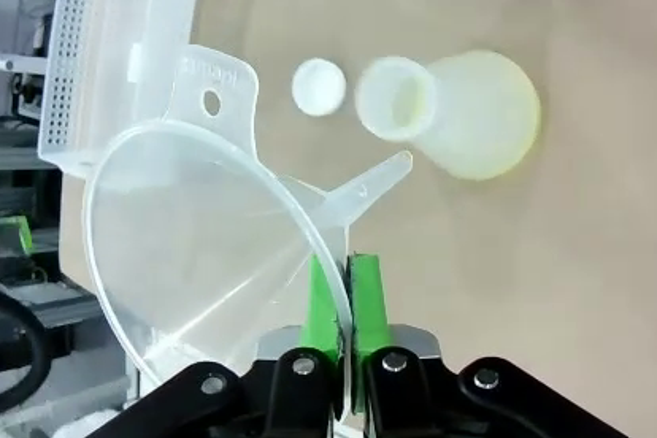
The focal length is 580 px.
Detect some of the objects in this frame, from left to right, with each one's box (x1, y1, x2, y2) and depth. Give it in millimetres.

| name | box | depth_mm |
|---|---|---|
| white bottle cap | [292, 57, 348, 116] | 540 |
| translucent plastic bottle | [355, 51, 541, 181] | 348 |

